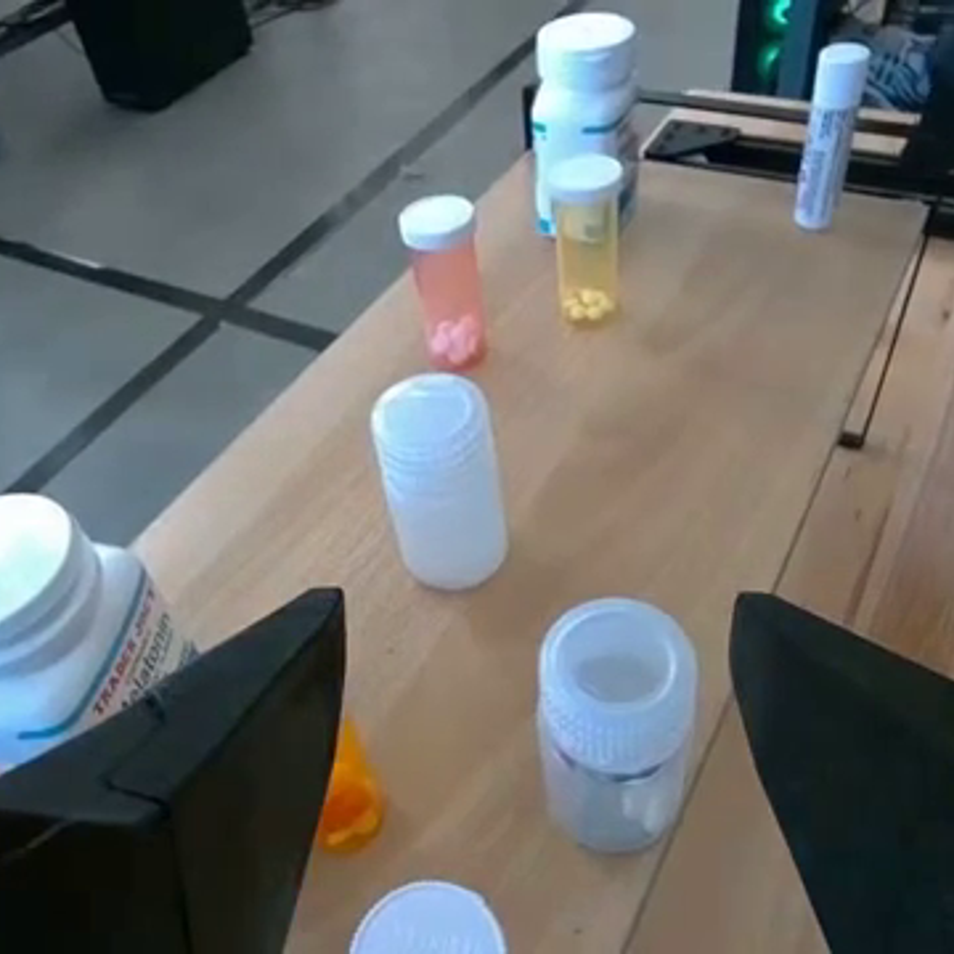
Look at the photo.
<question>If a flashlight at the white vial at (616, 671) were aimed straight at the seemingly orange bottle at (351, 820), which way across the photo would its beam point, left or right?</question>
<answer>left</answer>
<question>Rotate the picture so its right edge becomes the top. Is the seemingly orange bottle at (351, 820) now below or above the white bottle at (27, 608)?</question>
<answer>above</answer>
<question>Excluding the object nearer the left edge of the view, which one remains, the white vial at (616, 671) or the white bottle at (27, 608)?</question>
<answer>the white vial</answer>
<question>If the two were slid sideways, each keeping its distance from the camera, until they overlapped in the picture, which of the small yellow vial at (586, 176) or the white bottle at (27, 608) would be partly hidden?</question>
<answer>the small yellow vial</answer>
